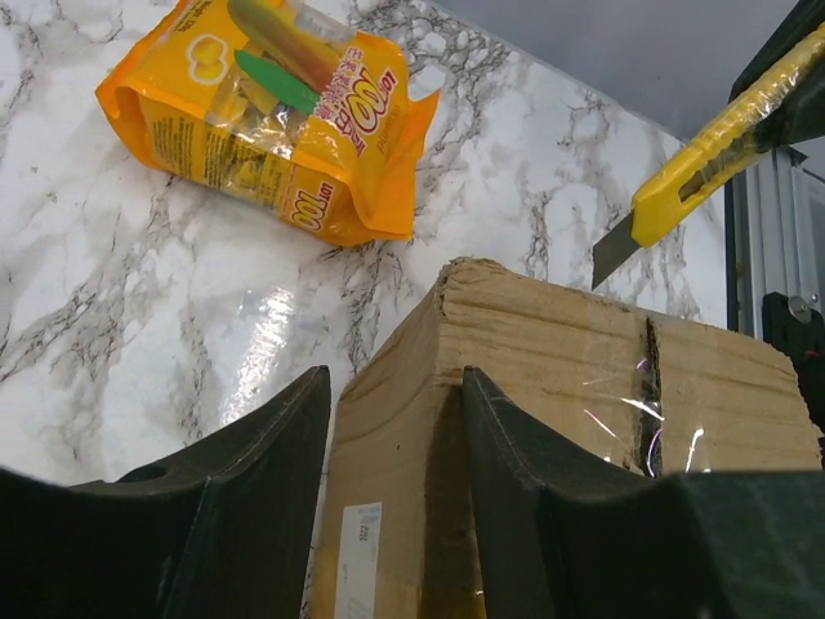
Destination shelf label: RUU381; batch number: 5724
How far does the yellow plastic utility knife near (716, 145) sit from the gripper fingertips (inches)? about 4.7 inches
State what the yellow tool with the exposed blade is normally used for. cutting things, such as opening boxes
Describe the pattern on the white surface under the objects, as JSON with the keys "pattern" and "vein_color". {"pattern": "marble", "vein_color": "gray"}
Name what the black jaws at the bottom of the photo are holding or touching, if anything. a cardboard box
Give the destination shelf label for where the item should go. RUU381
